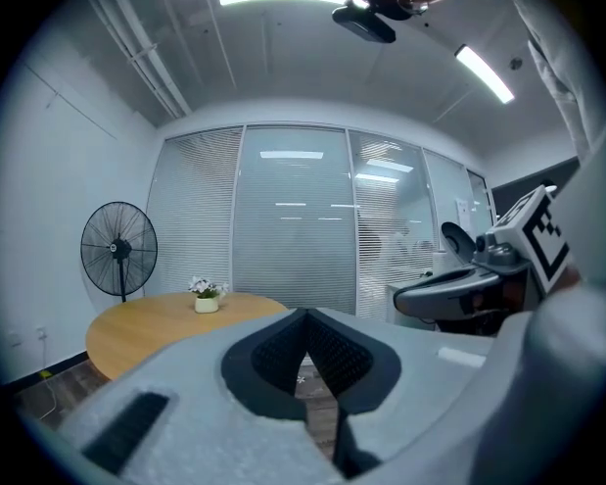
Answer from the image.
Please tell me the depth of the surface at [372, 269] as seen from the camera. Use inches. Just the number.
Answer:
50.3
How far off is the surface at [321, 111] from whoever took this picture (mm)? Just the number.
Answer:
1336
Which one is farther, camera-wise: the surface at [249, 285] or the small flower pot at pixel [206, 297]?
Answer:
surface at [249, 285]
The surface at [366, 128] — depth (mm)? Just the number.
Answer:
1371
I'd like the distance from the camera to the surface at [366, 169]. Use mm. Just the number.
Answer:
1334
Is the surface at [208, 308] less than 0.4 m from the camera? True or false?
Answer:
false
